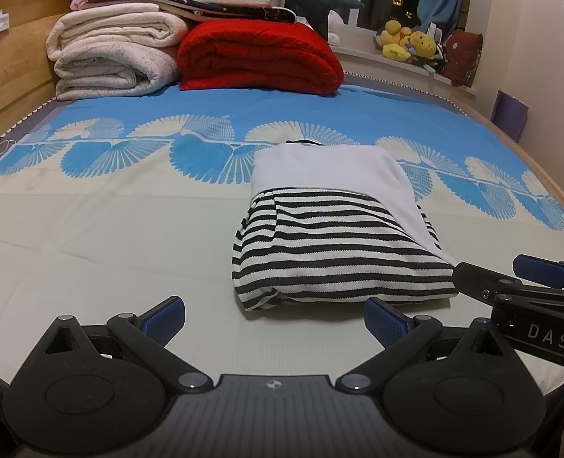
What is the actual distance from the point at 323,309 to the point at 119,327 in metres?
0.24

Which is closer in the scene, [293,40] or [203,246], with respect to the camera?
[203,246]

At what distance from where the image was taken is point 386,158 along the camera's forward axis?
0.40 metres

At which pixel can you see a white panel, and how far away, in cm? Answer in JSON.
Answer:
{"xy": [321, 166], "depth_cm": 36.2}

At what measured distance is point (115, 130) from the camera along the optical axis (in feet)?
1.93

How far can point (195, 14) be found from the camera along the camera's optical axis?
0.74 m

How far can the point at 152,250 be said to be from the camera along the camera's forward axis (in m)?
0.33

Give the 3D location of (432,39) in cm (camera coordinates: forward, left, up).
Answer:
(114.8, -87.8, 110.2)

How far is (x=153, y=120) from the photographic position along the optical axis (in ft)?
2.10

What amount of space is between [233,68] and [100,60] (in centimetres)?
51.2

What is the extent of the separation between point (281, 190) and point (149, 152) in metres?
0.35

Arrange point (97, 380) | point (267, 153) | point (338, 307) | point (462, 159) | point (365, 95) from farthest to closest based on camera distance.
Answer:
point (365, 95)
point (462, 159)
point (267, 153)
point (338, 307)
point (97, 380)

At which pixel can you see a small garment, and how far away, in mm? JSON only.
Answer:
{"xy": [336, 256], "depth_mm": 265}

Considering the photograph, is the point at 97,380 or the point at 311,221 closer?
the point at 97,380

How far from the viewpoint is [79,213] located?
362mm

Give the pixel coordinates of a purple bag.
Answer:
(511, 114)

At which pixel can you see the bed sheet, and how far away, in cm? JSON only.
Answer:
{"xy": [98, 237], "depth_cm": 33.4}

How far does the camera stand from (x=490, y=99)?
1.12 meters

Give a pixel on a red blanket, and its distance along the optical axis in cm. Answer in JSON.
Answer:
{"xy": [257, 55], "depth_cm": 77.2}

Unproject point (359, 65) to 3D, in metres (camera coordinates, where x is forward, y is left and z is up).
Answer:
(1.233, -0.410, 0.860)

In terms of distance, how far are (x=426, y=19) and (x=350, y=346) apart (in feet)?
7.07

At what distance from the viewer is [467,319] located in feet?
0.93
